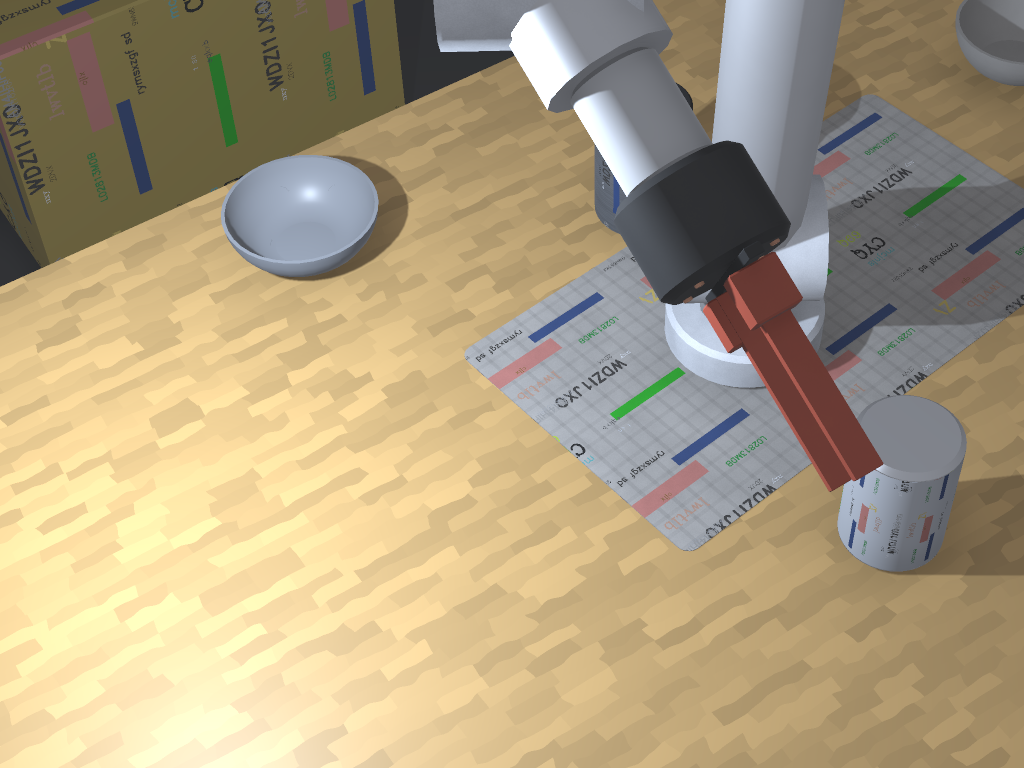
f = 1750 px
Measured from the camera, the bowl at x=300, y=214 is 1.47 m away.
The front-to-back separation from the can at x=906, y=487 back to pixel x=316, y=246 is 0.30 m.
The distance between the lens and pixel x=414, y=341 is 1.37 m.
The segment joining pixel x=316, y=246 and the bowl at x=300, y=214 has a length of 0.04 m.
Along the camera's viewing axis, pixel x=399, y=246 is 1.45 m out.
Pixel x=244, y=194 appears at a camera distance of 1.45 m.
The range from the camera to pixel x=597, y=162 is 1.41 m.
